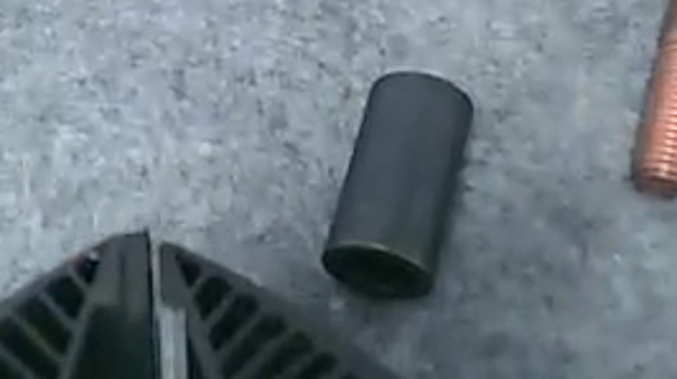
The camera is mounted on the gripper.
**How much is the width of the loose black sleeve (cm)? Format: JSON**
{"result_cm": 1.7}

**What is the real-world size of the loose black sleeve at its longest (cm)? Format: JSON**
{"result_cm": 3.8}

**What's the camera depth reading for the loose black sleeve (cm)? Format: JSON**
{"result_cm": 18.1}

